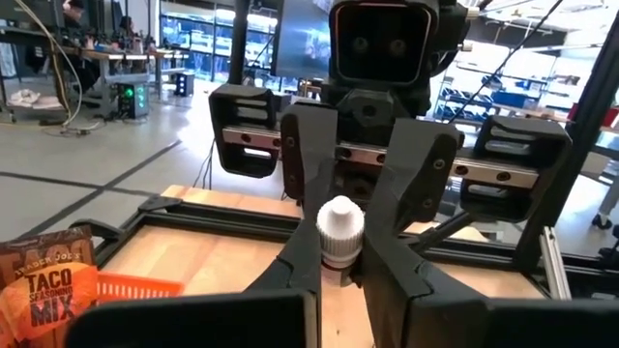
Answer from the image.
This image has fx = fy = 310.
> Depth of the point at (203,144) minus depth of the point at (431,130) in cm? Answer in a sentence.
The depth of the point at (203,144) exceeds that of the point at (431,130) by 361.9 cm.
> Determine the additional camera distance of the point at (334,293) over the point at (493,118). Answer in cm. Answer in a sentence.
Relative to the camera, the point at (334,293) is deeper than the point at (493,118) by 31.5 cm.
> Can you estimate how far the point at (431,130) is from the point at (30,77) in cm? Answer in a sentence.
The point at (30,77) and the point at (431,130) sit about 490.8 cm from each other.
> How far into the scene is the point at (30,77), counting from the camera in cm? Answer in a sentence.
From where the picture was taken, the point at (30,77) is about 358.4 cm away.
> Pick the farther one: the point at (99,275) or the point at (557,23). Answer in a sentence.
Comparing the point at (557,23) and the point at (99,275), the more distant object is the point at (557,23).
